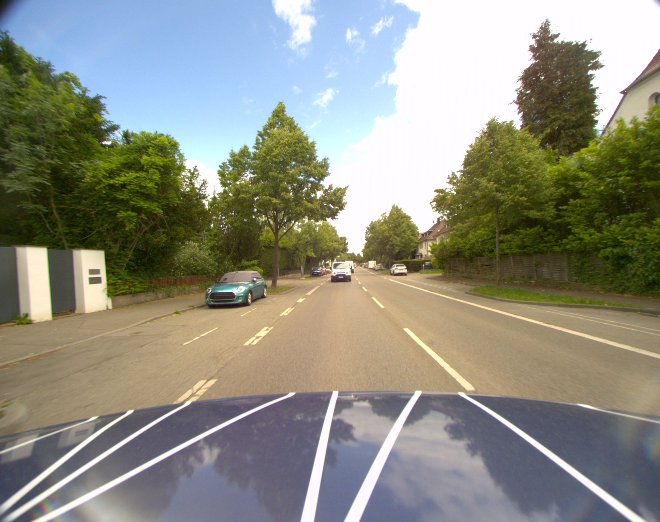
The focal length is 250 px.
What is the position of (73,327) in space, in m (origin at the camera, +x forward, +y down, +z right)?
(7.04, 1.88, -7.20)

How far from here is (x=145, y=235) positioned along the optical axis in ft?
34.0

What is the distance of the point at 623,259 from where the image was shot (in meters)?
8.49

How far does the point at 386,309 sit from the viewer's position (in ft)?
29.7

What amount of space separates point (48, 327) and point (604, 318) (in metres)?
15.7

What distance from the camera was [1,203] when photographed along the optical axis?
9.91 m

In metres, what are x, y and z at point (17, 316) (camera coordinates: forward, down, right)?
(6.81, 1.50, -8.41)

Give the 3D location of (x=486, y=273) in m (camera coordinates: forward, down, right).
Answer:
(17.57, 0.90, 11.47)

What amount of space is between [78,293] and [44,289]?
1.09 meters

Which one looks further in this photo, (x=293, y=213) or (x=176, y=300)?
(x=293, y=213)

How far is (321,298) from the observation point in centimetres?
1260

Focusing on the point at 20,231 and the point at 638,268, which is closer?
the point at 638,268

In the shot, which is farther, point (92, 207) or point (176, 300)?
point (176, 300)

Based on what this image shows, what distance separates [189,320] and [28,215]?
5.93m

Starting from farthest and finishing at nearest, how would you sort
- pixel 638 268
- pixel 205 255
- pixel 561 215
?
pixel 205 255 > pixel 561 215 > pixel 638 268

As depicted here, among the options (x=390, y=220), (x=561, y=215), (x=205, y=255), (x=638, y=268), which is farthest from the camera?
(x=390, y=220)

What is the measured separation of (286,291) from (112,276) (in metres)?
8.41

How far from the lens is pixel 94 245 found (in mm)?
9557

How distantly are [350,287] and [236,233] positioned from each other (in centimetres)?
907

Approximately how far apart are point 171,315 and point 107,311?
8.29 feet

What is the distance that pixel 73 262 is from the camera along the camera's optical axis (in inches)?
327

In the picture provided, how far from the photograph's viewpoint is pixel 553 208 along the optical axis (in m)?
10.4

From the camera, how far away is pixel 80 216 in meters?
8.82
